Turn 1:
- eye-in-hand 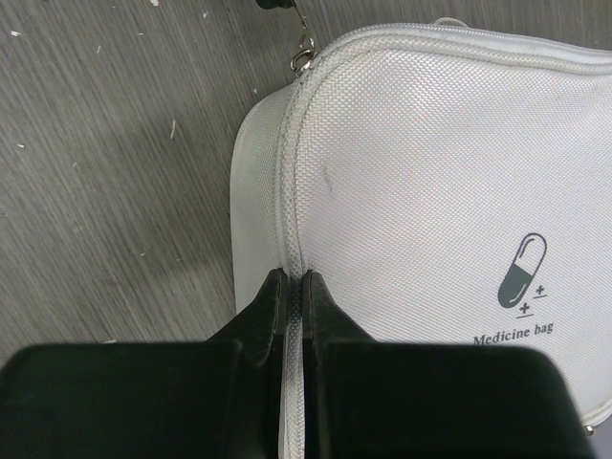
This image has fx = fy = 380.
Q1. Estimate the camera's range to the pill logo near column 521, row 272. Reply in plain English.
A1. About 0.182 m.

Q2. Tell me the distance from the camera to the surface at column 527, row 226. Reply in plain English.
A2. Estimated at 0.177 m.

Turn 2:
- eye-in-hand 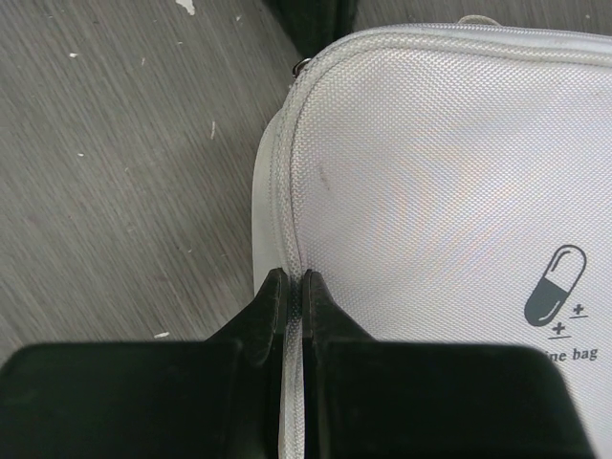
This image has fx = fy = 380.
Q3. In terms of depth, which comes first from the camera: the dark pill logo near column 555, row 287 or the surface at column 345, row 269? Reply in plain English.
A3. The surface at column 345, row 269, it seems.

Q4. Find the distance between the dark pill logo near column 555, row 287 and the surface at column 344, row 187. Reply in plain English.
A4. Roughly 0.120 m.

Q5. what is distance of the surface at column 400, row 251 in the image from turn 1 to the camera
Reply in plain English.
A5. The camera is 0.156 m from the surface at column 400, row 251 in the image from turn 1.

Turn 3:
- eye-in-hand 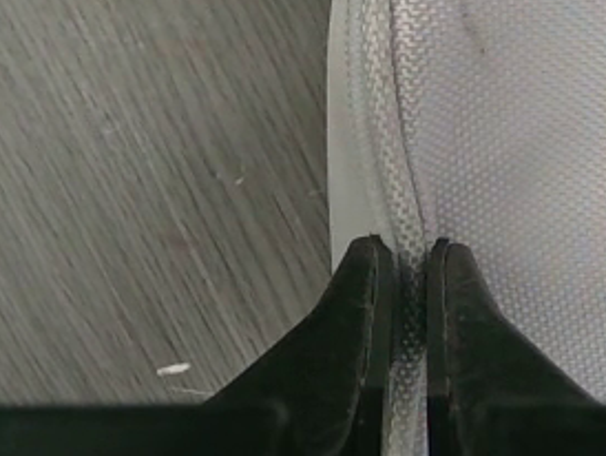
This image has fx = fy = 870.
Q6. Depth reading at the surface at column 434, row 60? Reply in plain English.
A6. The depth is 0.131 m.

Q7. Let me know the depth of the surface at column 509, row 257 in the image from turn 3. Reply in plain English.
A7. 0.146 m, roughly.

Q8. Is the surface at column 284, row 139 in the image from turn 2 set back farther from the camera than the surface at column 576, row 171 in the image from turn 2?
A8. No

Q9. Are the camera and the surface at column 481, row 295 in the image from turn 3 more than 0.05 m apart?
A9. Yes

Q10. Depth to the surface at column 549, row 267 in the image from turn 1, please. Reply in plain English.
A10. Approximately 0.187 m.

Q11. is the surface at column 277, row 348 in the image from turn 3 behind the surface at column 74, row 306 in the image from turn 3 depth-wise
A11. No

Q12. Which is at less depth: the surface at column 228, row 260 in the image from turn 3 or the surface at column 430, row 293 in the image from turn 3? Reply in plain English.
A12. The surface at column 430, row 293 in the image from turn 3 is closest.

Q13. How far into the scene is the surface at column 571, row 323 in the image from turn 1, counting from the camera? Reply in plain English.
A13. About 0.203 m from the camera.

